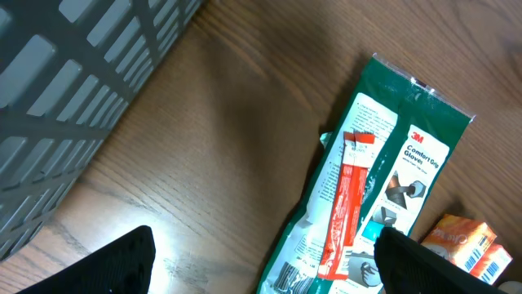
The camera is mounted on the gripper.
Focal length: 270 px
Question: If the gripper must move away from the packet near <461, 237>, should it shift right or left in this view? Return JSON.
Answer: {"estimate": "left"}

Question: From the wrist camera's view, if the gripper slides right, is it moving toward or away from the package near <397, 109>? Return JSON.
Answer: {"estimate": "toward"}

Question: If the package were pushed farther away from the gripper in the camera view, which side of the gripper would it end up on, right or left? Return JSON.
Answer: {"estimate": "right"}

